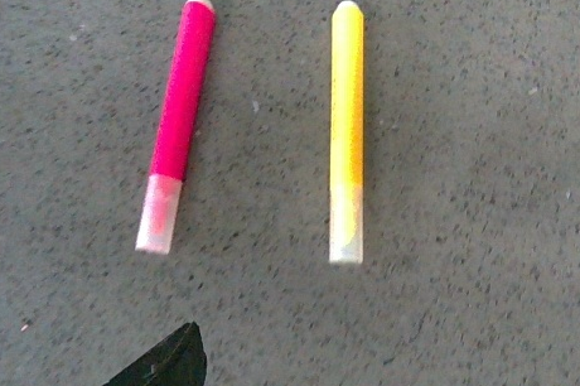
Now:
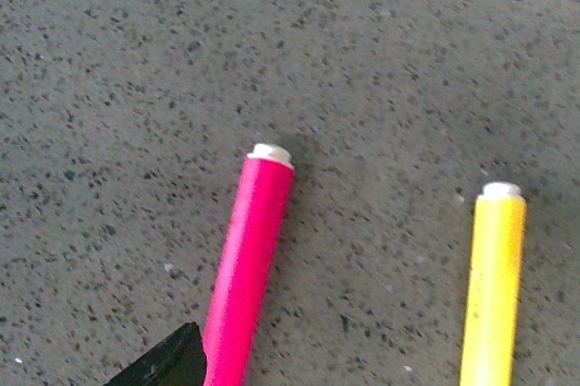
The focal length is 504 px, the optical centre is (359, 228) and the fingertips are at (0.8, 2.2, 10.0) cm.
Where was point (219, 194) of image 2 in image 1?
[171, 36]
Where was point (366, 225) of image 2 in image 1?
[264, 46]
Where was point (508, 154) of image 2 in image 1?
out of view
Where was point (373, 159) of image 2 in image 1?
[267, 6]
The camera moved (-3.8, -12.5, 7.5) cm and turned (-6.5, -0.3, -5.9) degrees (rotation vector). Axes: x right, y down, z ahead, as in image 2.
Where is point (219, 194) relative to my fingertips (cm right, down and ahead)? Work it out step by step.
In image 1: (171, 36)
Lens distortion: small
Corrected for the turn = (171, 36) rotated by (6.5, 0.3, 5.9) degrees = (189, -52)
Disparity in y = -52 - 194 = -246 px
Pixels from centre = -52 - 228 = -280 px
Depth = (focal length * move down - pixels from centre * move ahead) / disparity = (504 * (-12.5) - (-280) * 7.5) / (-246) = (-6300 - (-2100)) / (-246) = -4200 / (-246) = 17.1 cm
Right of the camera = (x - centre x) * depth / focal length = (219 - 359) * 17.1 / 504 = -4.8 cm
Down from the camera = (y - centre y) * depth / focal length = (194 - 228) * 17.1 / 504 = -1.2 cm
Offset = (right, down, depth) - fingertips = (-4.8, -1.2, 17.1) - (0.8, 2.2, 10.0) = (-5.6, -3.4, 7.1) cm
Is that point where the fingertips would close? no
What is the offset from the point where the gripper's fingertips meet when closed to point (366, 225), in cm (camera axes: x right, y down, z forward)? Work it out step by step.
In image 1: (264, 46)
Lens distortion: small
Corrected for the turn = (264, 46) rotated by (6.5, 0.3, 5.9) degrees = (285, -31)
Disparity in y = -31 - 225 = -256 px
Pixels from centre = -31 - 228 = -259 px
Depth = (focal length * move down - pixels from centre * move ahead) / disparity = (504 * (-12.5) - (-259) * 7.5) / (-256) = (-6300 - (-1942.5)) / (-256) = -4357.5 / (-256) = 17.0 cm
Right of the camera = (x - centre x) * depth / focal length = (366 - 359) * 17.0 / 504 = 0.2 cm
Down from the camera = (y - centre y) * depth / focal length = (225 - 228) * 17.0 / 504 = -0.1 cm
Offset = (right, down, depth) - fingertips = (0.2, -0.1, 17.0) - (0.8, 2.2, 10.0) = (-0.6, -2.3, 7.0) cm
Is that point where the fingertips would close? no
